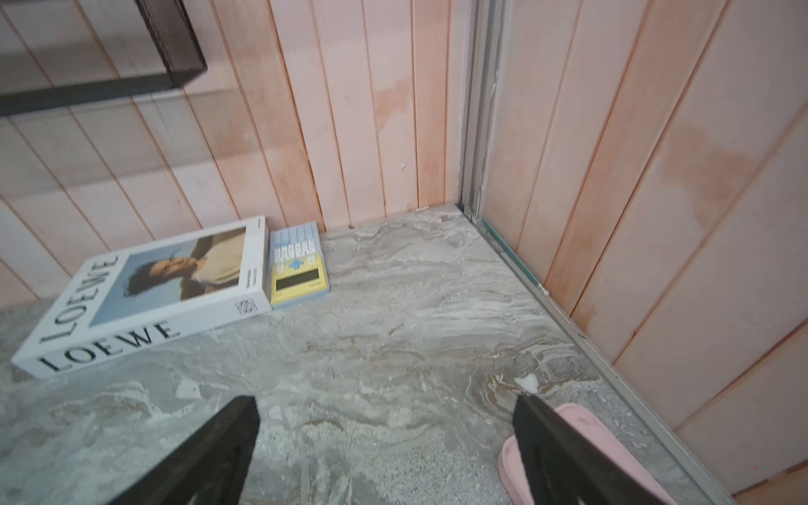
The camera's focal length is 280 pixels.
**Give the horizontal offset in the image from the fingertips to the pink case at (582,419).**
Right 0.156 meters

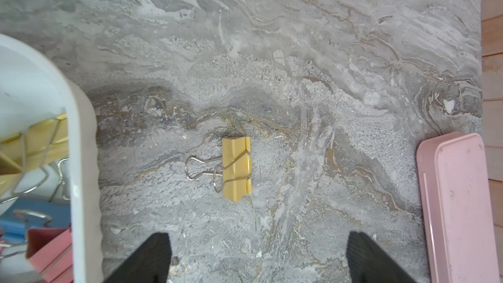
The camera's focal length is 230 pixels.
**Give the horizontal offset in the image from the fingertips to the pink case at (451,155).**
Right 0.226 meters

